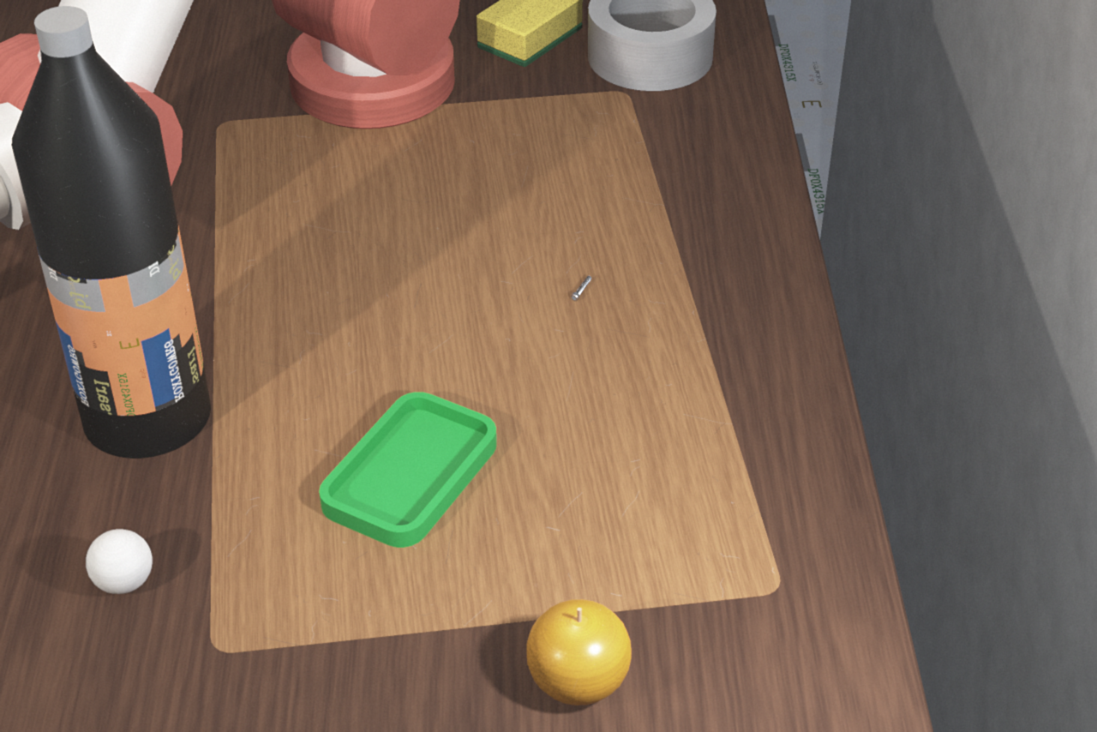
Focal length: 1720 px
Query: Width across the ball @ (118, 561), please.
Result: 1.5 inches.
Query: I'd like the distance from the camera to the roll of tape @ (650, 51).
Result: 57.9 inches.
